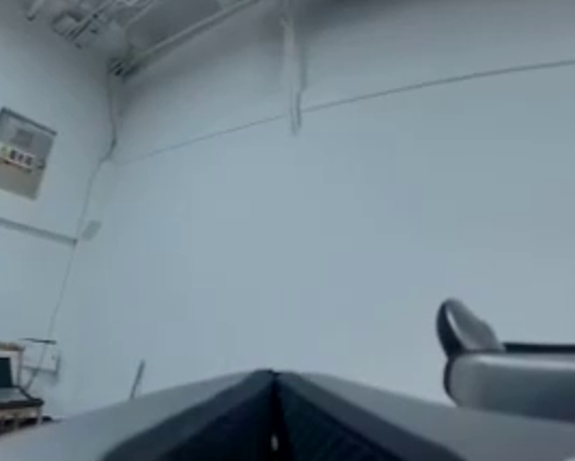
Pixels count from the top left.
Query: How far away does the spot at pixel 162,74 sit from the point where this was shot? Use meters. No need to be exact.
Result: Around 2.55 meters.
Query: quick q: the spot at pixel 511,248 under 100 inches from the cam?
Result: Yep.
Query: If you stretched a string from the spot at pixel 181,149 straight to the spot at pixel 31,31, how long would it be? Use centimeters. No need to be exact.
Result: Around 179 centimeters.
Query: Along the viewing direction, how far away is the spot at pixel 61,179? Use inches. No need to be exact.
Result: Around 92 inches.
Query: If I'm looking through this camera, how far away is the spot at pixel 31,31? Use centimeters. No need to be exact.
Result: Around 197 centimeters.
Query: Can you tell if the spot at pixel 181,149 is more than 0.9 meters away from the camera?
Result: Yep.
